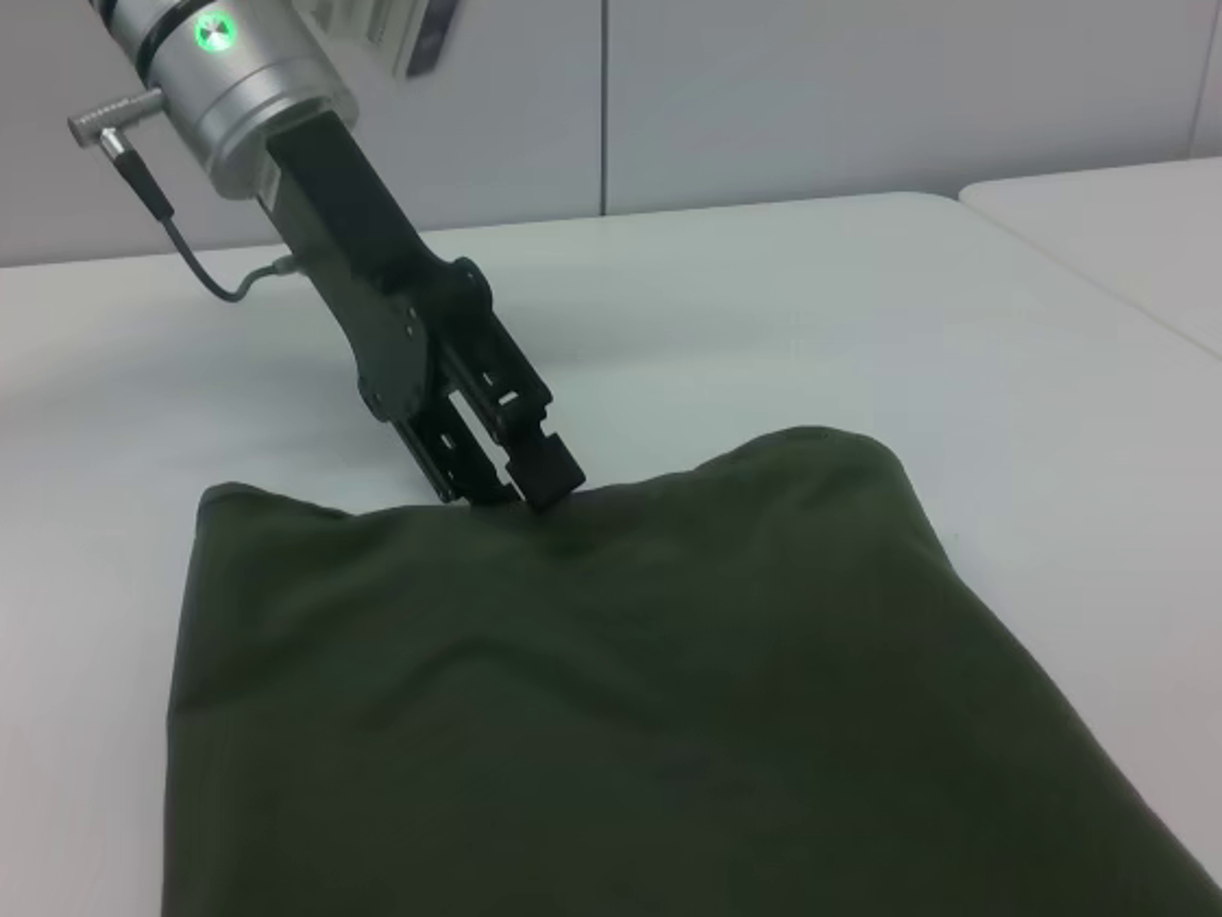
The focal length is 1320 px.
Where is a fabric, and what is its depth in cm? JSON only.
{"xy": [715, 695], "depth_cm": 38.1}
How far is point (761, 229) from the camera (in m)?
0.758
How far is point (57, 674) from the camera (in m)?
0.405
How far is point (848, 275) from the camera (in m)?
0.688
